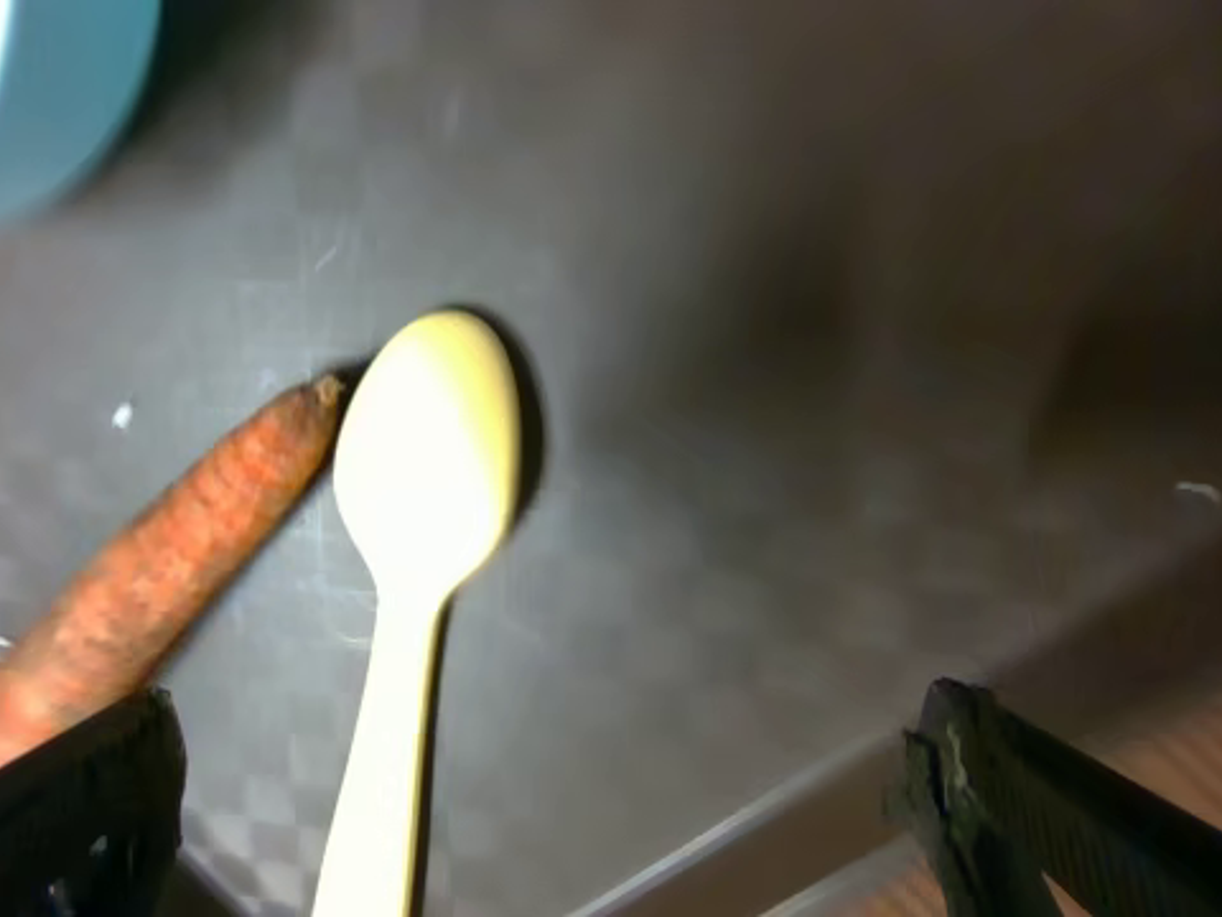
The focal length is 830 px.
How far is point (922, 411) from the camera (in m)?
0.135
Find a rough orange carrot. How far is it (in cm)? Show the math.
Location: (90, 650)
Edge pixels: (108, 542), (192, 621)
Span in the image = sqrt((192 - 108)^2 + (621 - 542)^2) = 115 px
Physical span ≈ 2.2 cm
Depth = focal length * physical span / span in the image = 830 * 2.2 / 115 = 15.9 cm
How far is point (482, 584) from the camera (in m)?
0.159
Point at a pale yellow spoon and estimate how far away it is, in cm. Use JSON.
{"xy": [428, 429], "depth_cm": 14.8}
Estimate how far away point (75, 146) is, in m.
0.126
